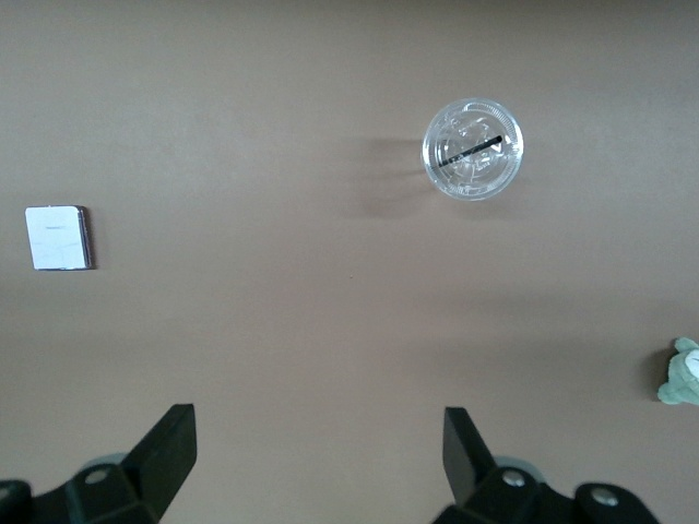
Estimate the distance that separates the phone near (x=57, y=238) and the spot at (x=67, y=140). 132 millimeters
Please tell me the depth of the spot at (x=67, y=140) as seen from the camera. 558 millimeters
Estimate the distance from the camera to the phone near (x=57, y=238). 561 millimeters
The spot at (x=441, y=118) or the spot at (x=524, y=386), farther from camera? The spot at (x=524, y=386)
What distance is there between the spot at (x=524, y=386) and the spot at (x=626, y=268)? 213 millimeters
